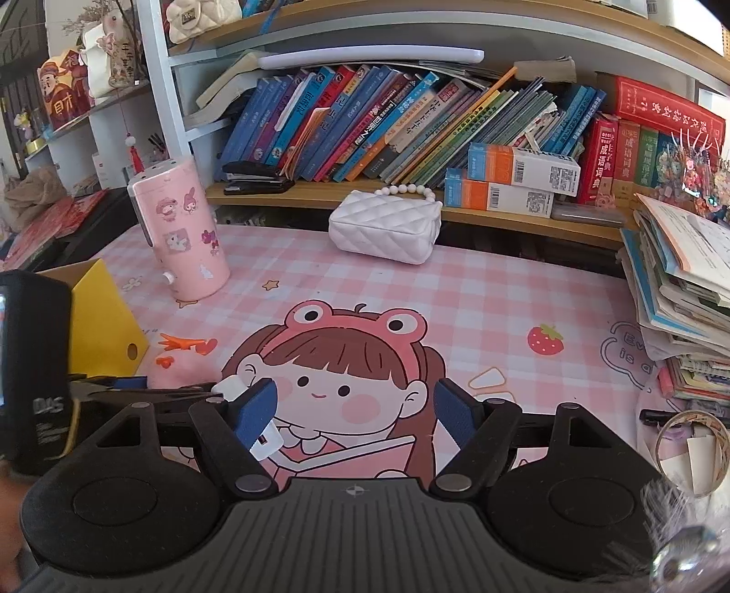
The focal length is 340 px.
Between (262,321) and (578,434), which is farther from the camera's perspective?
(262,321)

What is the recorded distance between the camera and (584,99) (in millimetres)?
313

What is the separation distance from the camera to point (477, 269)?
38.1 cm

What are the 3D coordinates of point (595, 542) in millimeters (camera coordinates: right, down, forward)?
(39, 38, 33)

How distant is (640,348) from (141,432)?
39.4cm

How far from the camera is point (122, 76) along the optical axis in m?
0.41

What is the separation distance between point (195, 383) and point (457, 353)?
8.78 inches

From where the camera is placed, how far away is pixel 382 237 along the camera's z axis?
37.5cm

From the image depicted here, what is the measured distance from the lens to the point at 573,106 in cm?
32.6

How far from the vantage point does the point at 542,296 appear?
0.33 m

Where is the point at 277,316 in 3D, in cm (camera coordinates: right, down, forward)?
(-7.9, 1.5, 35.2)

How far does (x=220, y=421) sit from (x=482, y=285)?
1.100 feet

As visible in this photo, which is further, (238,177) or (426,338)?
(238,177)

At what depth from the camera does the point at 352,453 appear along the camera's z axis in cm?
22.8

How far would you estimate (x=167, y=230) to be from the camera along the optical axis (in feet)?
1.07

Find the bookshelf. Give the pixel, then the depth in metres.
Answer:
[410,136], 0.449 metres

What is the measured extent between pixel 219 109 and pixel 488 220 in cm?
45.2

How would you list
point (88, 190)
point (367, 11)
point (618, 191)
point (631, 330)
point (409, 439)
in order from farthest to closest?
point (88, 190)
point (618, 191)
point (367, 11)
point (631, 330)
point (409, 439)
